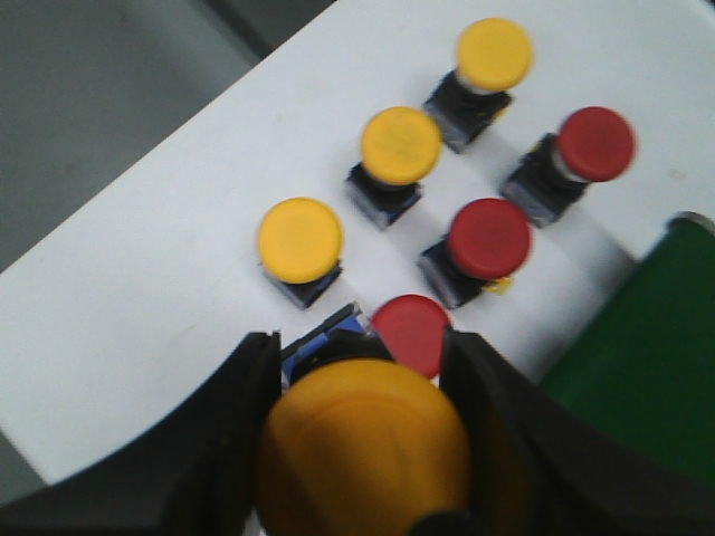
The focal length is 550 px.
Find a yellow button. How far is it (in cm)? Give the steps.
Location: (298, 233)
Endpoints: (299, 198), (299, 283)
Apparent size = 283 − 198 = 85 px
Actual size ≈ 3.7 cm
Depth = focal length × actual size ÷ apparent size = 550 × 3.7 ÷ 85 = 23.9 cm
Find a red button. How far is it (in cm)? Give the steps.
Location: (594, 140)
Endpoints: (564, 122), (628, 165)
Apparent size = √((628 − 564)² + (165 − 122)²) = 77 px
Actual size ≈ 3.6 cm
Depth = focal length × actual size ÷ apparent size = 550 × 3.6 ÷ 77 = 25.7 cm
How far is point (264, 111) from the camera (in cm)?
33.1
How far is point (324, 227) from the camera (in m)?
0.24
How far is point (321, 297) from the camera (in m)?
0.31
